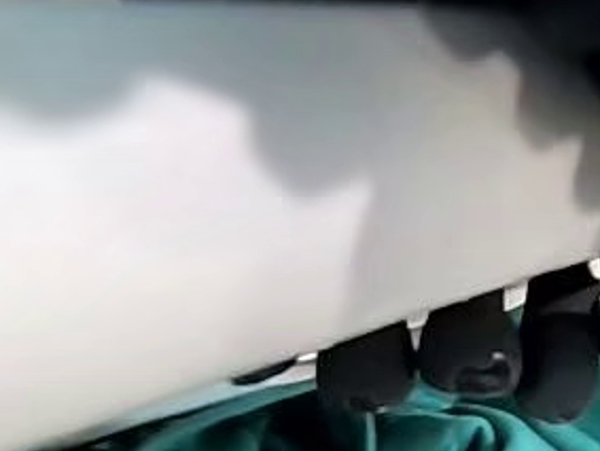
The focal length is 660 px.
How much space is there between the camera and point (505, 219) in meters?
0.073

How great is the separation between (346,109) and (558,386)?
6.3 centimetres

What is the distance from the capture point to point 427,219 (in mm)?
69

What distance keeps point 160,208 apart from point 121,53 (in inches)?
0.47

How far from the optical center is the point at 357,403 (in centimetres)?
9.6

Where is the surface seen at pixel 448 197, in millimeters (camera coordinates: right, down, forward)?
(16, -3, 70)

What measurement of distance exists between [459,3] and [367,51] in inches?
0.49

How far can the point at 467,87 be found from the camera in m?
0.069

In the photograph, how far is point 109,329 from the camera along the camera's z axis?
2.37 inches

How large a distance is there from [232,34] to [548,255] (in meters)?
0.043

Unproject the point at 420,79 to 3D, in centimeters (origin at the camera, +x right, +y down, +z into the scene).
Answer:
(1.2, -1.4, 6.7)

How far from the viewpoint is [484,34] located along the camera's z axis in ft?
0.228

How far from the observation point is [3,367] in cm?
5.8

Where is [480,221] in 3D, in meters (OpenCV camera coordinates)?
(0.020, -0.001, 0.072)

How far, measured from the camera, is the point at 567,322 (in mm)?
101

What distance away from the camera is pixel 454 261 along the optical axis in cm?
7.2

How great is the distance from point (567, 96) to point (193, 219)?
43mm

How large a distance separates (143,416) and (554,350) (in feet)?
0.221
